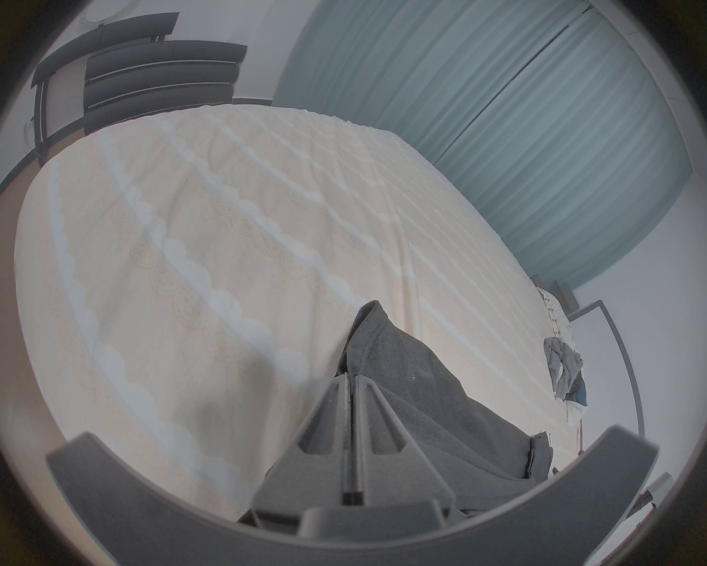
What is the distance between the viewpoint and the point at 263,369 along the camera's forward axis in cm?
10.3

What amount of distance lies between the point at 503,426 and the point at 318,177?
421 mm

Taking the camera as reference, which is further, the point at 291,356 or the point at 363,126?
the point at 363,126

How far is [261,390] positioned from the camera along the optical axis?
9.6 cm

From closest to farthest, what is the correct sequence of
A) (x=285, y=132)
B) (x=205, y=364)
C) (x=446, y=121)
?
(x=205, y=364)
(x=285, y=132)
(x=446, y=121)

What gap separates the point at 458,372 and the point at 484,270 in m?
0.342

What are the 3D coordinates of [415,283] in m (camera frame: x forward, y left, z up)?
(0.215, -0.073, 0.000)

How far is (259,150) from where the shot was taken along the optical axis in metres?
0.213

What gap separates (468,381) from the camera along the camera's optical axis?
0.633ft

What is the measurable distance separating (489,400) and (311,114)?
71.7 centimetres

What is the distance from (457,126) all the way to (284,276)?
62.10 inches

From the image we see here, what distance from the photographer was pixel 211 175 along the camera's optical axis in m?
0.152

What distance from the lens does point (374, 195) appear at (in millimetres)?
294

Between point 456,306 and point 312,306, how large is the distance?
8.49 inches

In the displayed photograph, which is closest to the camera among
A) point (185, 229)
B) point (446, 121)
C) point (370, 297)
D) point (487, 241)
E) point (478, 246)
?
point (185, 229)

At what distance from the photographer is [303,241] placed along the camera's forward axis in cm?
17.0

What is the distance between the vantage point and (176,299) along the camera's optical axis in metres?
0.093

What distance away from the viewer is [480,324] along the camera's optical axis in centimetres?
27.3

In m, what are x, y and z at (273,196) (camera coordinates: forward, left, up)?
(0.183, 0.084, 0.092)

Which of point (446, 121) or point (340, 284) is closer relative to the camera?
point (340, 284)

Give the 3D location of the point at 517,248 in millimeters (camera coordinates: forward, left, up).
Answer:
(1234, -1339, 282)

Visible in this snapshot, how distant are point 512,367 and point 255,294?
424 millimetres

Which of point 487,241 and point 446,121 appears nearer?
point 487,241
